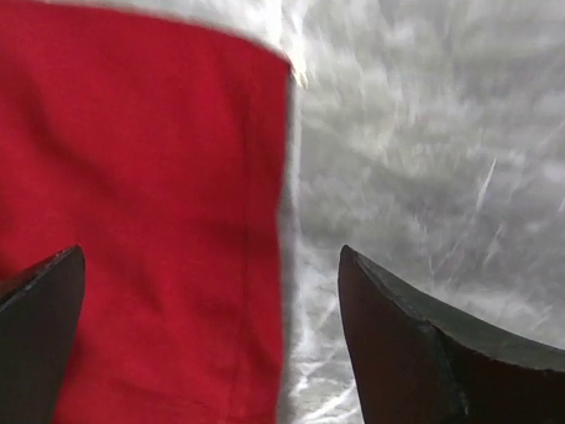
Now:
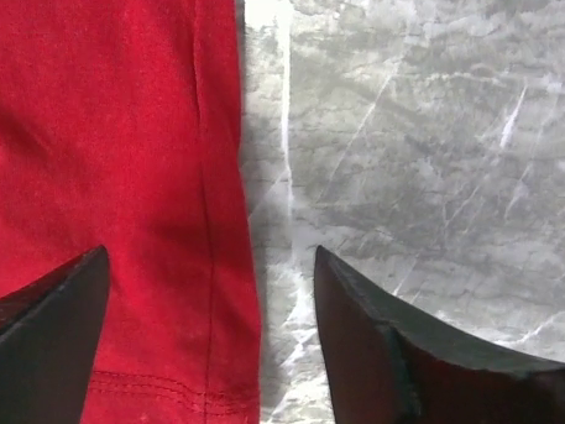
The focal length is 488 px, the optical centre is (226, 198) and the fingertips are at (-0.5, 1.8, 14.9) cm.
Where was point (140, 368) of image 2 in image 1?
[171, 390]
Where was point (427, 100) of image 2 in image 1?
[413, 167]
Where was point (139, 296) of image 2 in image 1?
[178, 324]
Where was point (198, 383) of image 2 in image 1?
[222, 408]
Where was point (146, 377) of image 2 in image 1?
[176, 398]
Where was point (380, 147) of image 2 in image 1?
[374, 205]
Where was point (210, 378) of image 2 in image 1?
[233, 404]
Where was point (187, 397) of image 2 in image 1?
[211, 419]
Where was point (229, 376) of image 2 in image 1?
[250, 404]
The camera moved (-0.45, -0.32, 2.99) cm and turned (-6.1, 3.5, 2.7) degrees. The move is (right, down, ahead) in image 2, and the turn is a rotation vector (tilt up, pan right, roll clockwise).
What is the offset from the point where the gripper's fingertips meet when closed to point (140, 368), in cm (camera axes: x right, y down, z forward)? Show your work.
Match in image 1: (171, 390)
Lens distortion: small
With the camera's turn undone = (171, 390) rotated by (6.1, -3.5, -2.7) degrees = (151, 336)
Disparity in y = 336 - 368 = -32 px
Pixels from centre = 336 - 198 = 138 px
Depth = (focal length * move down - pixels from centre * move ahead) / disparity = (488 * (-0.32) - 138 * 2.99) / (-32) = (-156.16 - 412.62) / (-32) = -568.78 / (-32) = 17.8 cm
Right of the camera = (x - centre x) * depth / focal length = (140 - 226) * 17.8 / 488 = -3.1 cm
Down from the camera = (y - centre y) * depth / focal length = (368 - 198) * 17.8 / 488 = 6.2 cm
From the fingertips = (right, down, depth) - fingertips = (-3.1, 6.2, 17.8) - (-0.5, 1.8, 14.9) = (-2.6, 4.4, 2.9) cm
Between the fingers? no
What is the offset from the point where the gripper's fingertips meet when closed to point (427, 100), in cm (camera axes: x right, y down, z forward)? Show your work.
Match in image 1: (413, 167)
Lens distortion: small
With the camera's turn undone = (413, 167) rotated by (6.1, -3.5, -2.7) degrees = (379, 107)
Disparity in x = 379 - 427 = -48 px
Pixels from centre = 379 - 226 = 153 px
Depth = (focal length * move right - pixels from centre * move ahead) / disparity = (488 * (-0.45) - 153 * 2.99) / (-48) = (-219.6 - 457.47) / (-48) = -677.07 / (-48) = 14.1 cm
Right of the camera = (x - centre x) * depth / focal length = (427 - 226) * 14.1 / 488 = 5.8 cm
Down from the camera = (y - centre y) * depth / focal length = (100 - 198) * 14.1 / 488 = -2.8 cm
From the fingertips = (right, down, depth) - fingertips = (5.8, -2.8, 14.1) - (-0.5, 1.8, 14.9) = (6.3, -4.6, -0.8) cm
Between the fingers? no
